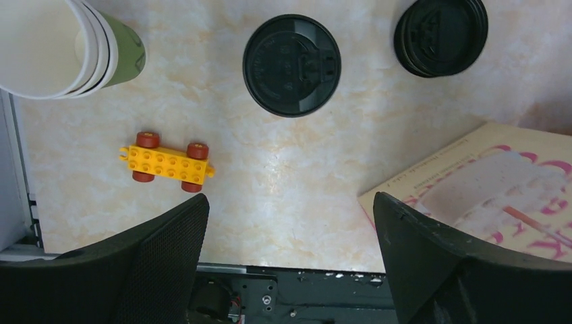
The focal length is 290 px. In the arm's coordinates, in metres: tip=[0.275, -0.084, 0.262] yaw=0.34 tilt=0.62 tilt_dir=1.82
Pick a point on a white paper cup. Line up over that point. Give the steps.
White paper cup: pixel (46, 30)
Going straight down, the gripper lands at: (279, 130)
Error right in the image ≈ -0.175 m
Error up in the image ≈ 0.097 m
Image right, in the arm's axes = (cos(yaw), sin(yaw)) = (cos(0.34), sin(0.34)) = (0.943, 0.333)
Image up, in the arm's axes = (-sin(yaw), cos(yaw)) = (-0.333, 0.943)
Move = error right × image right + error up × image up = -0.175 × (0.943, 0.333) + 0.097 × (-0.333, 0.943) = (-0.197, 0.033) m
New position = tip + move = (0.275, -0.084) + (-0.197, 0.033) = (0.078, -0.051) m
Distance to move = √((-0.197)² + 0.033²) = 0.200 m
Lined up before moving (within 0.02 m)? 0.200 ≥ 0.02, so no
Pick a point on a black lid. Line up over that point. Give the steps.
Black lid: pixel (293, 62)
Going straight down, the gripper lands at: (279, 130)
Error right in the image ≈ 0.009 m
Error up in the image ≈ 0.077 m
Image right, in the arm's axes = (cos(yaw), sin(yaw)) = (cos(0.34), sin(0.34)) = (0.943, 0.333)
Image up, in the arm's axes = (-sin(yaw), cos(yaw)) = (-0.333, 0.943)
Move = error right × image right + error up × image up = 0.009 × (0.943, 0.333) + 0.077 × (-0.333, 0.943) = (-0.017, 0.076) m
New position = tip + move = (0.275, -0.084) + (-0.017, 0.076) = (0.258, -0.008) m
Distance to move = √((-0.017)² + 0.076²) = 0.078 m
Lined up before moving (within 0.02 m)? 0.078 ≥ 0.02, so no
